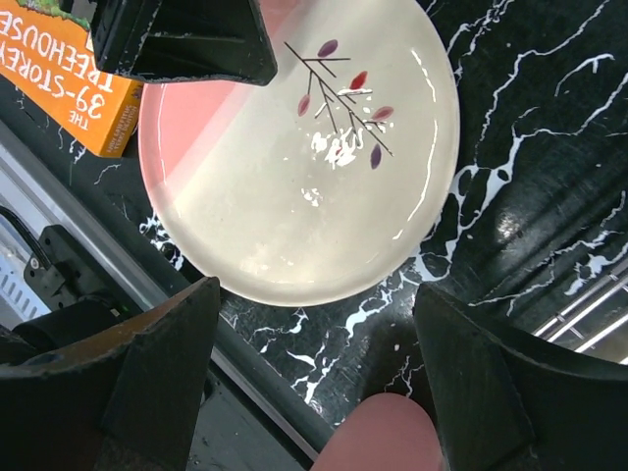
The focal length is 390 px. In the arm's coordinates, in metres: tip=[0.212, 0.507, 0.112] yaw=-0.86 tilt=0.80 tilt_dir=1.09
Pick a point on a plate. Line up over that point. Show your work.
Plate: at (297, 186)
Spot straight below the gripper: (368, 252)
Offset right in the picture ≈ -0.045 m
Offset up in the picture ≈ 0.038 m
Picture right, in the arm's axes = (cos(yaw), sin(yaw)) = (cos(-0.86), sin(-0.86)) = (0.652, -0.758)
Picture up, in the arm's axes = (-sin(yaw), cos(yaw)) = (0.758, 0.652)
Move = offset right × picture right + offset up × picture up = -0.045 × (0.652, -0.758) + 0.038 × (0.758, 0.652) = (-0.001, 0.059) m
Goal = tip + move = (0.212, 0.507) + (-0.001, 0.059) = (0.211, 0.566) m
Distance to move = √((-0.001)² + 0.059²) = 0.059 m
Lined up before moving (within 0.02 m)? 0.059 ≥ 0.02, so no
